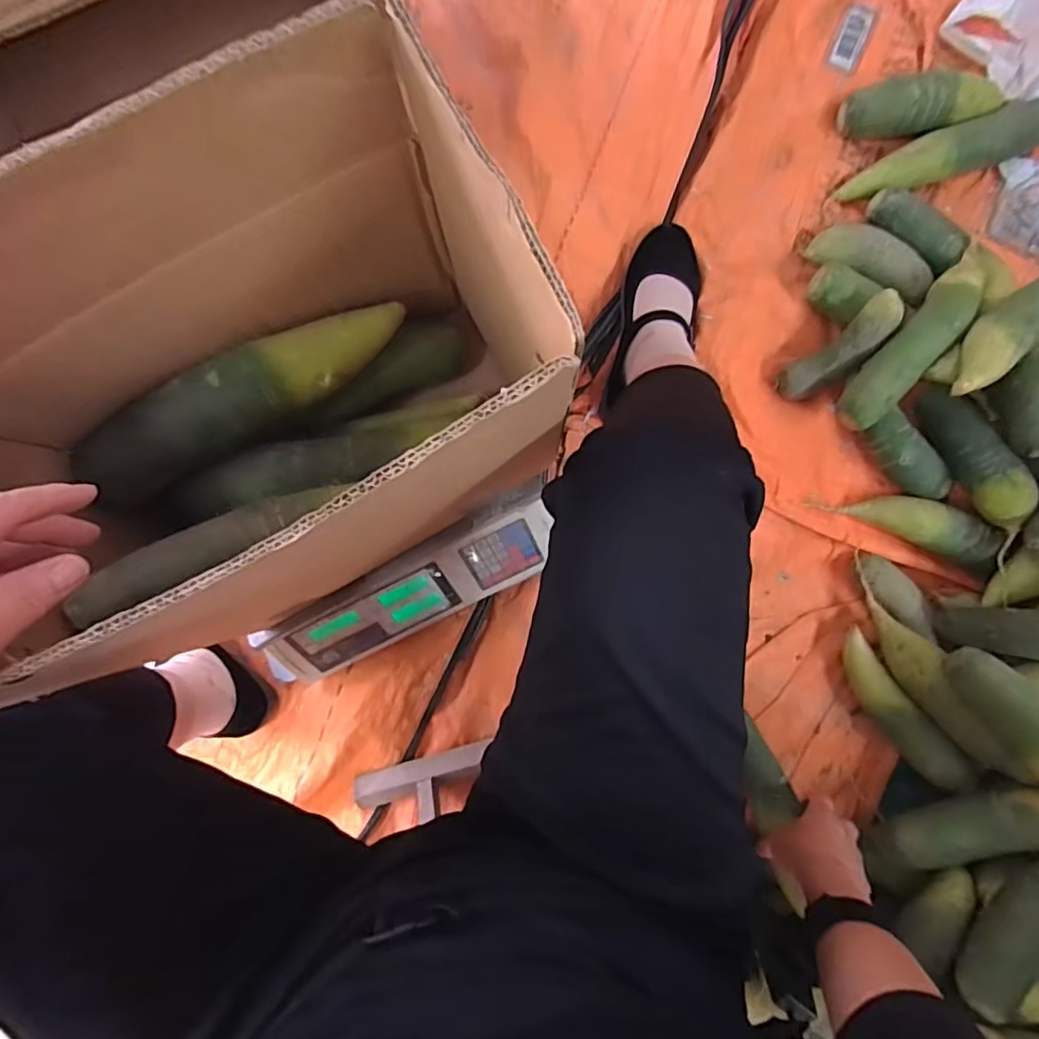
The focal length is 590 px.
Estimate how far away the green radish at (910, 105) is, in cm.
68.9
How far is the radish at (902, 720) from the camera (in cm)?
65.4
